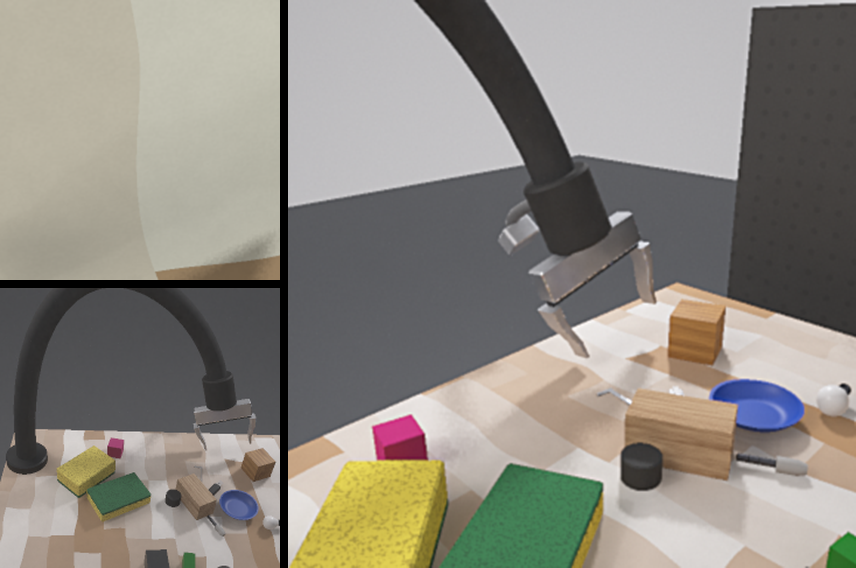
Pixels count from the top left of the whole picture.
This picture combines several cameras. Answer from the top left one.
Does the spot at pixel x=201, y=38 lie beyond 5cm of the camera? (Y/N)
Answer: Y
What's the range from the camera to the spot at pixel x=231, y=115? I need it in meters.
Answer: Roughly 0.138m
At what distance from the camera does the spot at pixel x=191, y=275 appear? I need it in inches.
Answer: Roughly 6.7in
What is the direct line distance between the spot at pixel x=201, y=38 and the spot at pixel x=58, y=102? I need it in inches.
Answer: Roughly 1.1in
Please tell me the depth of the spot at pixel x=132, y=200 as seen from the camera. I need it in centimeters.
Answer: Roughly 14.7cm
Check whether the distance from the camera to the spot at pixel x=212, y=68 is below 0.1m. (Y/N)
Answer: N
